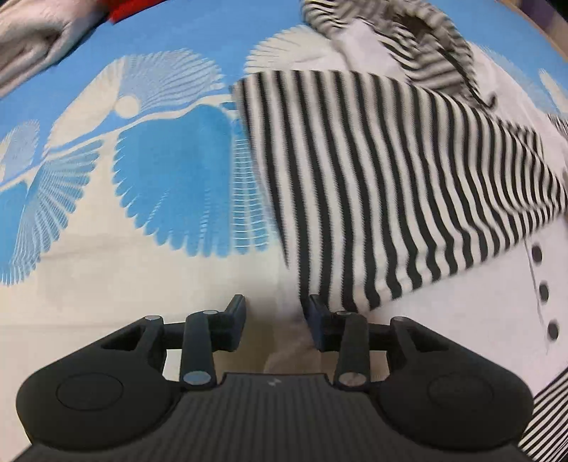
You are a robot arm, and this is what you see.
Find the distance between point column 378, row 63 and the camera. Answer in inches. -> 8.2 in
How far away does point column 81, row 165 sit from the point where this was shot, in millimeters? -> 220 mm
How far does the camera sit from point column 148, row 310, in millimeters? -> 173 mm
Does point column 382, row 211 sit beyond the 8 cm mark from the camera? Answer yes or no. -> yes
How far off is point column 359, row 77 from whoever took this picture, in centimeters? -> 17.5 cm
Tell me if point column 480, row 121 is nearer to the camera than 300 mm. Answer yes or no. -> yes
